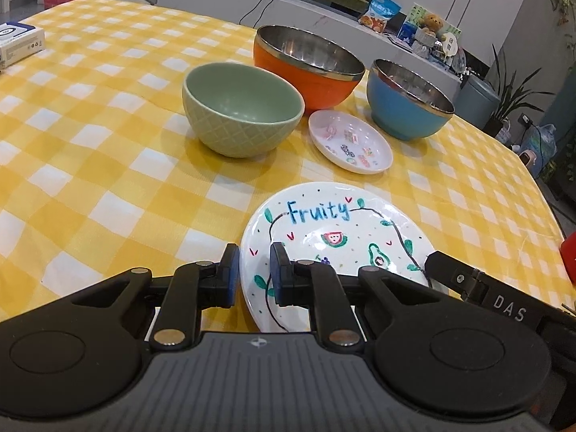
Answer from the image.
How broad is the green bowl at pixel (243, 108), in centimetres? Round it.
8 centimetres.

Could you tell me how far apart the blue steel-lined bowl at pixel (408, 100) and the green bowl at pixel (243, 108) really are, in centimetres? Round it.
18 centimetres.

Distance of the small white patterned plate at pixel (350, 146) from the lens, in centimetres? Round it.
29 centimetres.

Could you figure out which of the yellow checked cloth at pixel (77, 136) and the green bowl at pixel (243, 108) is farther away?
The green bowl.

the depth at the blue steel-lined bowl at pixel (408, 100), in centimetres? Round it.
29 centimetres.

